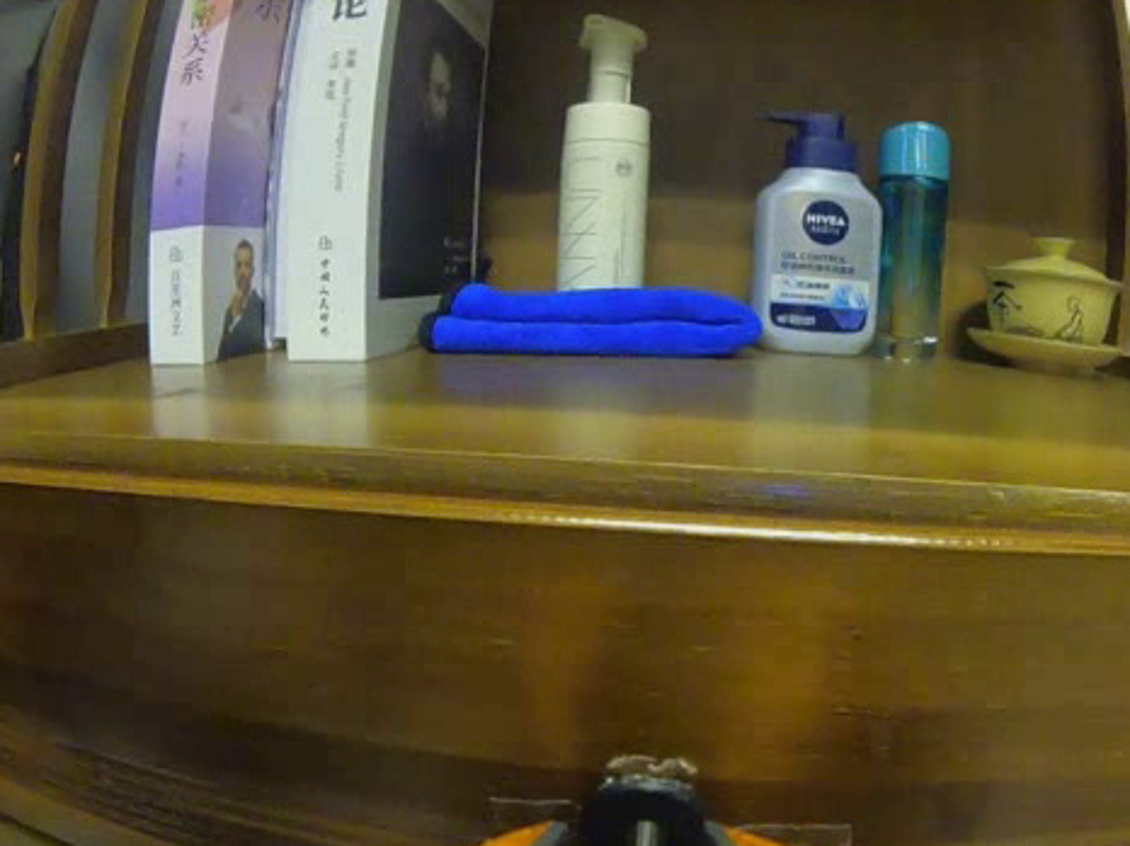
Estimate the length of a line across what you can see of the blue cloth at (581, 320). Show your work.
Actual size ≈ 13.5 cm
Opposite edges: (433, 318), (760, 323)
Size in the image = sqrt((760 - 433)^2 + (323 - 318)^2) = 327 px
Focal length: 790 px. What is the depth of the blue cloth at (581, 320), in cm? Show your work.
Depth = focal length * actual size / size in the image = 790 * 13.5 / 327 = 32.6 cm
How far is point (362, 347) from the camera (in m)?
0.28
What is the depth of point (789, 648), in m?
0.13
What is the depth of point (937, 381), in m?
0.29
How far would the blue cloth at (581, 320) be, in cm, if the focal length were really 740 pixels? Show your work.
Depth = focal length * actual size / size in the image = 740 * 13.5 / 327 = 30.6 cm
